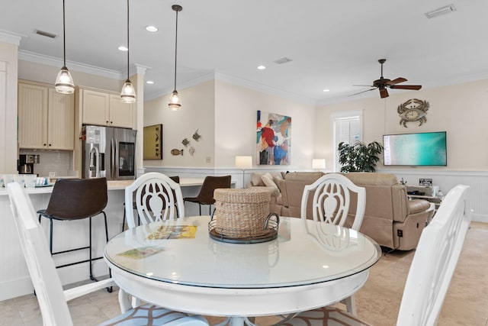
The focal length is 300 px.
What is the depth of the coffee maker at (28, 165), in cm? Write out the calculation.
Edge pixels: (17, 162), (39, 162)
True size ≈ 34.7 cm
Apparent size = 39 − 17 = 22 px
Distance = focal length × true size / apparent size = 300 × 34.7 / 22 = 473.2 cm
